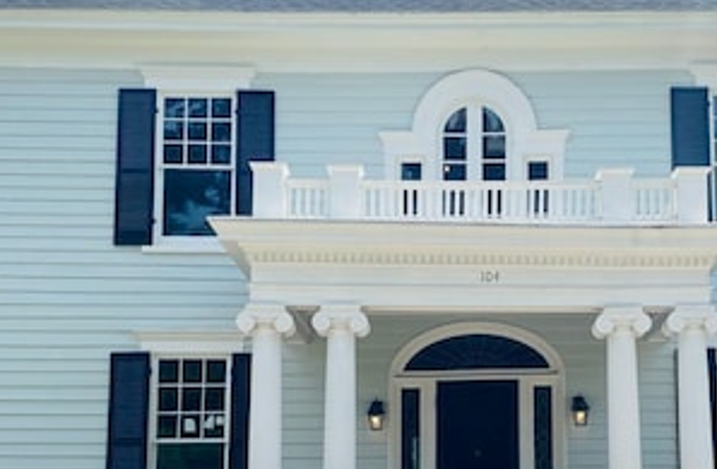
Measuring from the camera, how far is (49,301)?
43.1ft

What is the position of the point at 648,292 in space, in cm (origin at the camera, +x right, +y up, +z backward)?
(293, -58, -1069)

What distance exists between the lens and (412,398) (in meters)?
12.9

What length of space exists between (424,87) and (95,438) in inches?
225

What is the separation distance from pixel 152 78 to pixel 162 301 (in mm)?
2749

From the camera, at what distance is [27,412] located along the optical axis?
12.9 metres

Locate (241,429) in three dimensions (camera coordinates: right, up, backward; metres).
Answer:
(-1.35, -2.28, -12.72)

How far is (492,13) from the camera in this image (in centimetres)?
1291

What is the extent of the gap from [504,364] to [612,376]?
7.52ft

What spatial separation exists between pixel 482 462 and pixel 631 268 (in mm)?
3310

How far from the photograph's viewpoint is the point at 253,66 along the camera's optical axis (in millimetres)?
13496

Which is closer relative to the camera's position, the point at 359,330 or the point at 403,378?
the point at 359,330

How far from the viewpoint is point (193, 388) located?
13.0 metres

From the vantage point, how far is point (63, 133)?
1350 cm

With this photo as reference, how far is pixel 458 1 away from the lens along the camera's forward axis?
13.4 meters

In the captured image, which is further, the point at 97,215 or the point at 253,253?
the point at 97,215

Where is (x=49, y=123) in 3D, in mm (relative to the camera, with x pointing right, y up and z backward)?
(-3695, 1325, -13527)

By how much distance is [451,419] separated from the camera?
12770 mm

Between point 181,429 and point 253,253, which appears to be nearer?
point 253,253

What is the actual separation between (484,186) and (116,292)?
475cm

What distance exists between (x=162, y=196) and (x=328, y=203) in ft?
9.60
